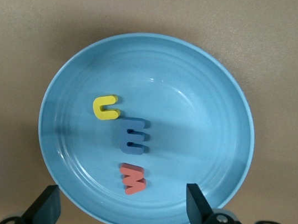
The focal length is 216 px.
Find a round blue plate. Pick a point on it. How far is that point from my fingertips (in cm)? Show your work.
Where the fingertips would meet: at (123, 187), depth ≈ 16.4 cm
Round blue plate: at (219, 102), depth ≈ 19.3 cm
Forward = object depth − fingertip depth = 19.3 − 16.4 = 2.9 cm
Right of the fingertips ≈ 8.4 cm
Down from the fingertips ≈ -6.5 cm
Straight-line distance = √(forward² + right² + down²) = √(2.9² + 8.4² + (-6.5)²) = 11.0 cm
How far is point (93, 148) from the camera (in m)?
0.227
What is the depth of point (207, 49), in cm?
18.9
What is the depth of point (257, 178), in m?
0.216
